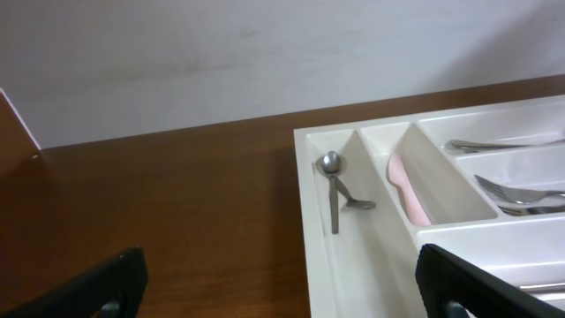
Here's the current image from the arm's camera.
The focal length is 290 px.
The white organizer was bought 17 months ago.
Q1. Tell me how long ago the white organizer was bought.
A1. 17 months ago

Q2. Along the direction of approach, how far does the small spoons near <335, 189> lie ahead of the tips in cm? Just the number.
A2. 26.0

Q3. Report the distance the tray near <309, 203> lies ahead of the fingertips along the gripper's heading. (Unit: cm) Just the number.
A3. 18.2

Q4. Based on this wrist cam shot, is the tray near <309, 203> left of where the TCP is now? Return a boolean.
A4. False

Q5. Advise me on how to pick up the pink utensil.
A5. Grip it gently around its narrow part and lift it straight up so it clears the compartment walls.

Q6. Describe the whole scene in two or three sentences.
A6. A white organizer with several compartments sits on a dark brown wooden surface against a pale wall. It holds metal utensils, including a spoon and a fork, along with a pink utensil. Dark gripper fingers show at the bottom edge of the view.

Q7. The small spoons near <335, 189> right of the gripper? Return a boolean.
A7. True

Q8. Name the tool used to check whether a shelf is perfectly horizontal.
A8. A spirit level

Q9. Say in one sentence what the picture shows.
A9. The picture shows a white divided cutlery organizer holding a few utensils on a dark wooden table, seen from above a gripper.

